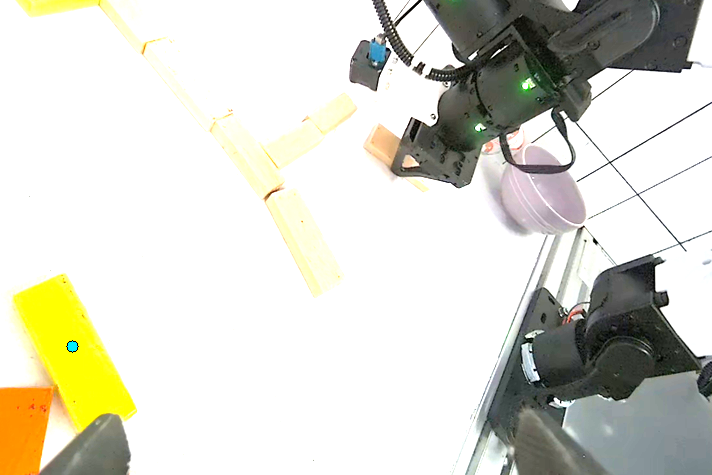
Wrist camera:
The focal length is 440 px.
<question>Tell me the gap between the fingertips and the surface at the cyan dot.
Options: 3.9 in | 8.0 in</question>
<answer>8.0 in</answer>
